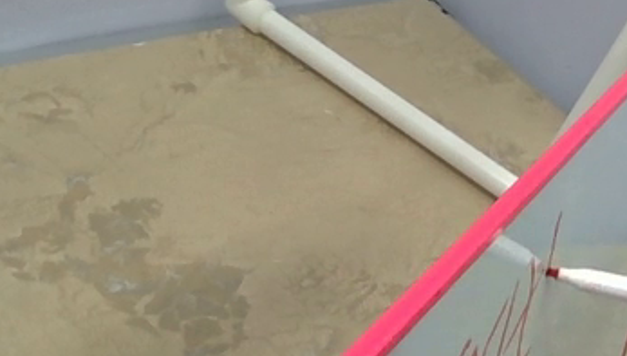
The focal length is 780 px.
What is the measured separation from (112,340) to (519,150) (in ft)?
1.56

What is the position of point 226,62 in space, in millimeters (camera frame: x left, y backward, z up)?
(82, -746, 107)

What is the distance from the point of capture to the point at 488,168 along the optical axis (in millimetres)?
705

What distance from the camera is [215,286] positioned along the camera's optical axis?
539mm

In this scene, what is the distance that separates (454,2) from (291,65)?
1.126 feet

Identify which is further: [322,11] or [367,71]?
[322,11]

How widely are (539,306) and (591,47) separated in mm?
691

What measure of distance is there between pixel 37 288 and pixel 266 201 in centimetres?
19.6

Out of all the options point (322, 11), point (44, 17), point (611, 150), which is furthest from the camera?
point (322, 11)

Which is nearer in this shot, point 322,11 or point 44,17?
point 44,17

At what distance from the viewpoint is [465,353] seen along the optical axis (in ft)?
0.70

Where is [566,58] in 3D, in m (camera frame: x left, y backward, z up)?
(-0.293, -0.918, 0.136)

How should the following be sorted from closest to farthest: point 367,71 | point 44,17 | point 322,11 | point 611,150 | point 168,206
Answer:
1. point 611,150
2. point 168,206
3. point 44,17
4. point 367,71
5. point 322,11

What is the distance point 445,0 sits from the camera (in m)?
1.04

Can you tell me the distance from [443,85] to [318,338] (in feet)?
1.30

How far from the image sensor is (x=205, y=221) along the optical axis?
58.2 centimetres

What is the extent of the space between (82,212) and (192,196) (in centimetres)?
8.6

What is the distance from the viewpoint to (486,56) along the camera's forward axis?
3.023ft

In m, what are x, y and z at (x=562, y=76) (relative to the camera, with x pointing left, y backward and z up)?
(-0.292, -0.927, 0.117)

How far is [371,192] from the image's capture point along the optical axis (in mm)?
669

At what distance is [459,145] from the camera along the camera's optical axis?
71.6 cm

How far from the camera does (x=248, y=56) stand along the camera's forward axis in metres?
0.76
